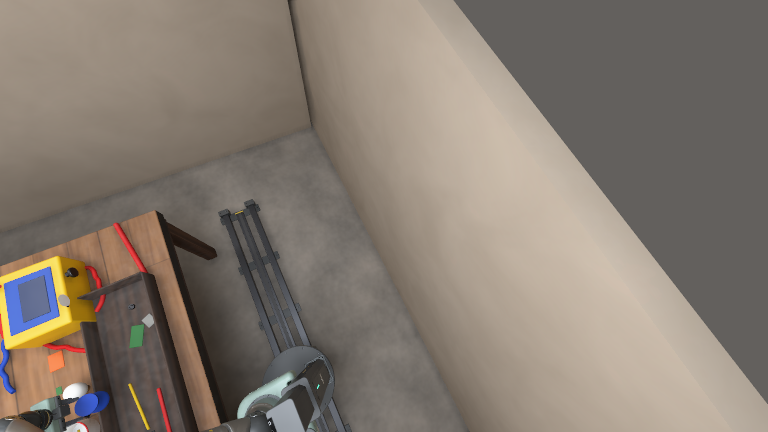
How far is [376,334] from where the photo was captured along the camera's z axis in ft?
6.854

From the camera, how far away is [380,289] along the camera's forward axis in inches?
86.56

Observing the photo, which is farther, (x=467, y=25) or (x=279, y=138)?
(x=279, y=138)

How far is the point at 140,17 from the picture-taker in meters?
1.355

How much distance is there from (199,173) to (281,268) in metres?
1.032

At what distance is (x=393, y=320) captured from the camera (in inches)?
84.02

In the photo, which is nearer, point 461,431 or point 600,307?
point 600,307

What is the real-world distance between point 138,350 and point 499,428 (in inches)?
64.36

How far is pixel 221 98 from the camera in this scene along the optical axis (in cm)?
193.0

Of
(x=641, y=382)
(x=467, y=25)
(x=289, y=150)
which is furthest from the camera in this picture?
(x=289, y=150)

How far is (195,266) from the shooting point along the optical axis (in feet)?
6.917

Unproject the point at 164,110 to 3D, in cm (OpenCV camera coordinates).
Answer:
(-134.8, -64.8, 181.5)

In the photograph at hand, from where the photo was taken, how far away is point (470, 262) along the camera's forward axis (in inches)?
37.20

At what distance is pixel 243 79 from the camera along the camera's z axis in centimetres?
188.3

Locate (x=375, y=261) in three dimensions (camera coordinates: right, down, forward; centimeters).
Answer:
(-6.5, 34.9, 226.6)

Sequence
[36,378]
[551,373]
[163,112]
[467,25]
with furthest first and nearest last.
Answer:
[163,112]
[36,378]
[551,373]
[467,25]

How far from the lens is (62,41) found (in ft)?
4.264

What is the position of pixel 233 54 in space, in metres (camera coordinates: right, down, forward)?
(-0.871, -0.935, 1.711)

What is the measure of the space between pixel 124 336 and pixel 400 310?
153.5 centimetres

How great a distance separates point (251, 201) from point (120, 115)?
0.885 metres

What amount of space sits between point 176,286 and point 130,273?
0.220 metres

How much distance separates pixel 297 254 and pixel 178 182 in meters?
1.104
